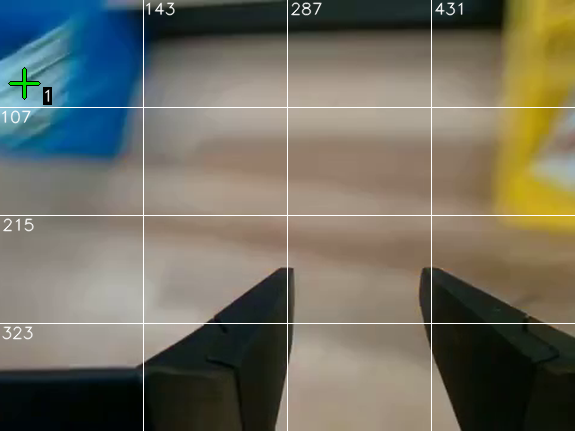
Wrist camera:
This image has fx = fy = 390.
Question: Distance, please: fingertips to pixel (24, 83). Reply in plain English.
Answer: The gap from the gripper tips to pixel (24, 83) is around 28.3 cm.

